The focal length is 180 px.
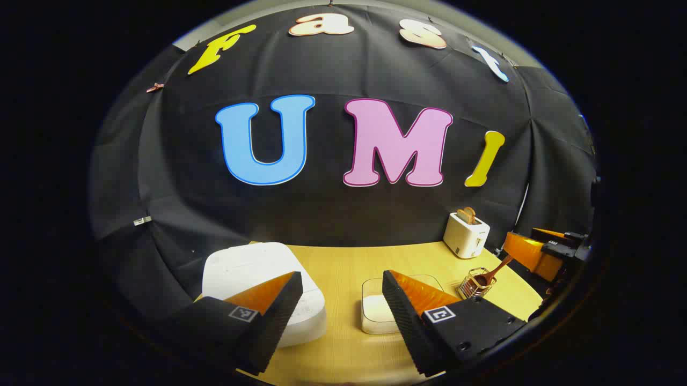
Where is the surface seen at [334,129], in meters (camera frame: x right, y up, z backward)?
(-0.025, 0.226, -0.458)

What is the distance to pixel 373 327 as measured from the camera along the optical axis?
0.833 ft

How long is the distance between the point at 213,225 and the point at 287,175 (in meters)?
0.481

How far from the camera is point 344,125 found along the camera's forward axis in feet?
1.488

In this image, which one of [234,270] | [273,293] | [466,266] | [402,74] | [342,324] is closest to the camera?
[273,293]

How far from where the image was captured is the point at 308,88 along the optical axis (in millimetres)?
390

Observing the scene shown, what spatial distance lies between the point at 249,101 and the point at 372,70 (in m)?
0.383

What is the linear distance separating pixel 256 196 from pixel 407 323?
0.606 meters

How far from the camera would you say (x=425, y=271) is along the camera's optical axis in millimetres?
524

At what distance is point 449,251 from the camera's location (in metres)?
0.622

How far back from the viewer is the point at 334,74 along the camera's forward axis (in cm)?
37.1

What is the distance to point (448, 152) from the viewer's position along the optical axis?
0.491 metres

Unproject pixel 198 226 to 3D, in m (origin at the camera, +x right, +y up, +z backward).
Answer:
(-0.661, -0.145, -0.568)

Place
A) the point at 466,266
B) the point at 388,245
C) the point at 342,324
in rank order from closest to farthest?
the point at 342,324 < the point at 466,266 < the point at 388,245

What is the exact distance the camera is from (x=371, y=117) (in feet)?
1.436

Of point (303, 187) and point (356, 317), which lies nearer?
point (356, 317)

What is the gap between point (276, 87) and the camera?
1.242ft

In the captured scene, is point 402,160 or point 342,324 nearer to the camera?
point 342,324

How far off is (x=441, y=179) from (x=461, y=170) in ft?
0.311

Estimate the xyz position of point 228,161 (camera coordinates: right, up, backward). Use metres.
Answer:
(-0.388, 0.144, -0.475)

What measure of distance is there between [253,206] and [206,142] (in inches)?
12.91

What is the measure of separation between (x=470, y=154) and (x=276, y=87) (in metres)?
0.705

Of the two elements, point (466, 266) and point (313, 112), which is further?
point (466, 266)
